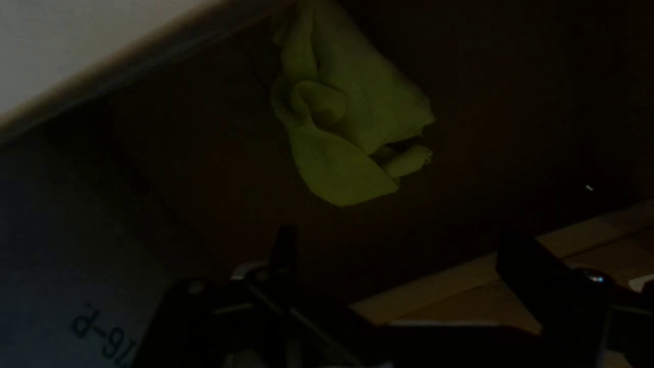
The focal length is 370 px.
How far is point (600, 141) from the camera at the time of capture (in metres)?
0.40

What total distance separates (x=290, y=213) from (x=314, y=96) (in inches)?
6.90

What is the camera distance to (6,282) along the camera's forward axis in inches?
8.95

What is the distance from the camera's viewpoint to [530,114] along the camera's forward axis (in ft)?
1.36

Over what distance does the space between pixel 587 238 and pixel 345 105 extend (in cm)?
26.8

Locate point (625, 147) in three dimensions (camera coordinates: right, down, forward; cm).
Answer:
(29.2, -3.8, 36.9)

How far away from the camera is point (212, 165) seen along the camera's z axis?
1.390 feet

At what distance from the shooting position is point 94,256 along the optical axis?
293 mm

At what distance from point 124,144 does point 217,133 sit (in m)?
0.10

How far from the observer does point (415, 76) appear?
0.39m

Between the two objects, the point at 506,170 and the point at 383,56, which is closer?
the point at 383,56

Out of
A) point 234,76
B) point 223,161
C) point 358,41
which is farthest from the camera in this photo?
point 223,161

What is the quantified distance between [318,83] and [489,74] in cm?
18.6

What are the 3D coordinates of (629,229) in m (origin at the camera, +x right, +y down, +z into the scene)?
(0.285, 0.041, 0.355)

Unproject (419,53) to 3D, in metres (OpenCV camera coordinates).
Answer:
(0.090, -0.132, 0.374)

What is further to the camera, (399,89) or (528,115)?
(528,115)

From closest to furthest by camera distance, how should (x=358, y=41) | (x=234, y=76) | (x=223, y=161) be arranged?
(x=358, y=41) < (x=234, y=76) < (x=223, y=161)

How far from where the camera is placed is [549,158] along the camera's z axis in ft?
1.47

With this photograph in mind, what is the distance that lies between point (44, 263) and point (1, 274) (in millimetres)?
27

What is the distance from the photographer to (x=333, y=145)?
360 millimetres

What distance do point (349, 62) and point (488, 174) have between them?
0.765 ft

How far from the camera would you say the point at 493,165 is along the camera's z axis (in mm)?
447
